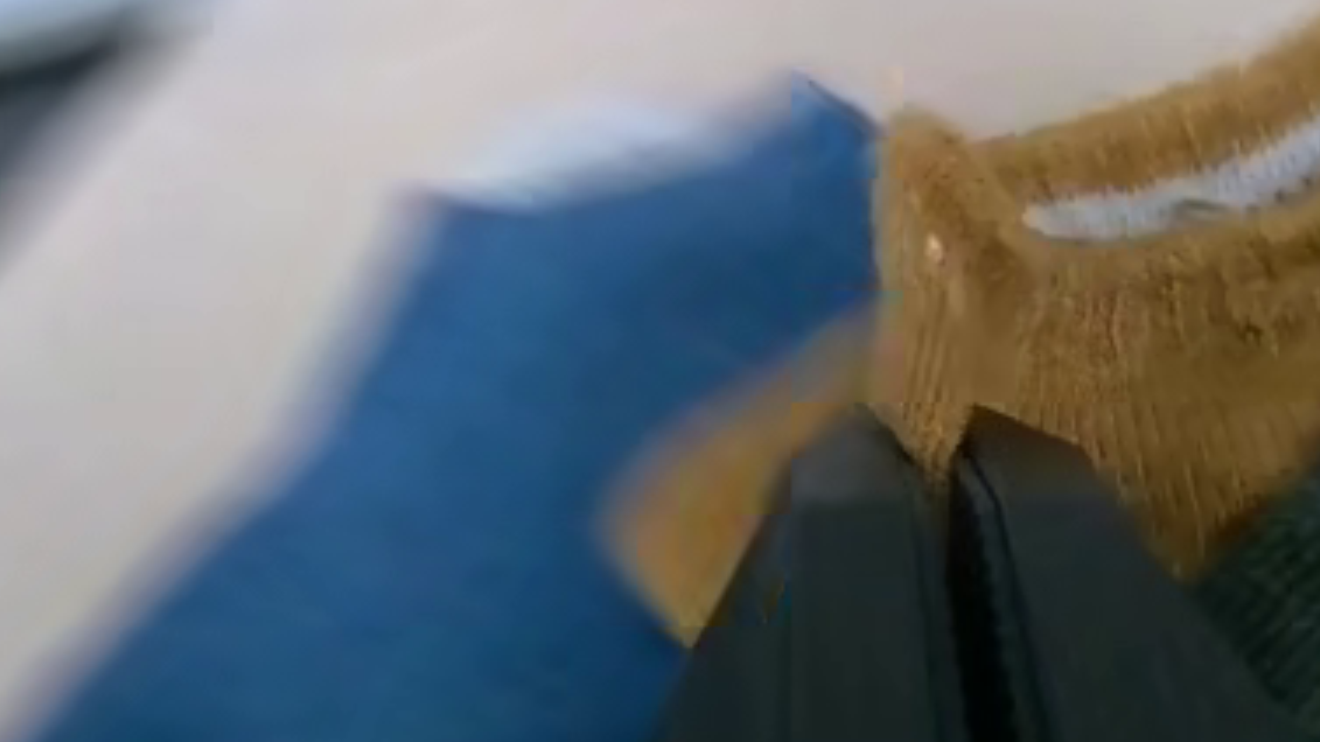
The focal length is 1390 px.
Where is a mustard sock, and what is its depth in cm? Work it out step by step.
Position in the image: (1248, 330)
Opposite edges: (1051, 128), (1195, 571)
Size in pixels = √((1195 − 1051)² + (571 − 128)²) = 466 px
Actual size ≈ 3.8 cm
Depth = focal length × actual size ÷ size in pixels = 1390 × 3.8 ÷ 466 = 11.3 cm
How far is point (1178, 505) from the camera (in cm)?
10.7
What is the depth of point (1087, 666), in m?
0.067
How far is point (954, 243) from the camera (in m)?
0.103
